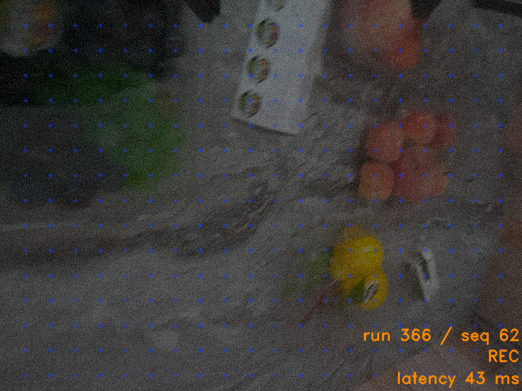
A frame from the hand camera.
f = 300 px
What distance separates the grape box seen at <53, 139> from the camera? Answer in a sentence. The camera is separated from the grape box seen at <53, 139> by 16.6 centimetres.
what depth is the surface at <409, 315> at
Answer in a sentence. The camera is separated from the surface at <409, 315> by 55.0 centimetres.
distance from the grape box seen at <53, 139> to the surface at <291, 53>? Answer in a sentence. The real-world distance between the grape box seen at <53, 139> and the surface at <291, 53> is approximately 19.3 centimetres.
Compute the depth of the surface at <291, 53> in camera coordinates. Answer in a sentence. The distance between the lens and the surface at <291, 53> is 26.9 centimetres.
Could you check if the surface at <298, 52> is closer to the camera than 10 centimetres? nope
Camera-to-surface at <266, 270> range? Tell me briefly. The surface at <266, 270> is at a depth of 35.5 centimetres.
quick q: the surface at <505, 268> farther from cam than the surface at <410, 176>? yep
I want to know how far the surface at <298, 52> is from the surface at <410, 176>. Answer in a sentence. Going straight from the surface at <298, 52> to the surface at <410, 176> covers 18.3 centimetres.
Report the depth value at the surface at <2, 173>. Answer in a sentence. From the viewpoint of this photo, the surface at <2, 173> is 16.1 centimetres away.
